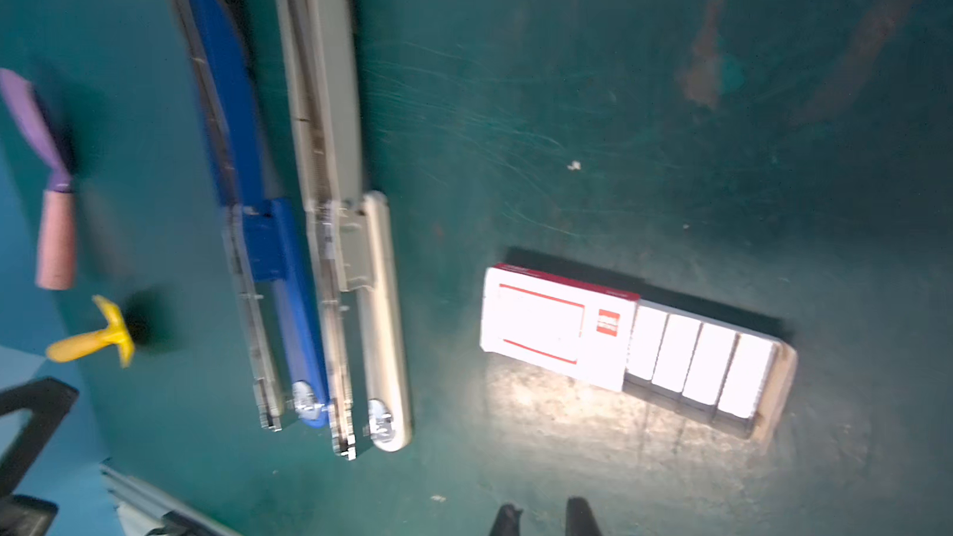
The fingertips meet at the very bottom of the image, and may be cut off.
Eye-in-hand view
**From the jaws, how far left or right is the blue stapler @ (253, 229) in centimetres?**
16.8 cm to the left

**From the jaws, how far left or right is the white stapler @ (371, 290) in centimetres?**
9.0 cm to the left

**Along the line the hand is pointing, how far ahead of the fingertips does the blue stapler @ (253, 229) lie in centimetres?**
approx. 17.1 cm

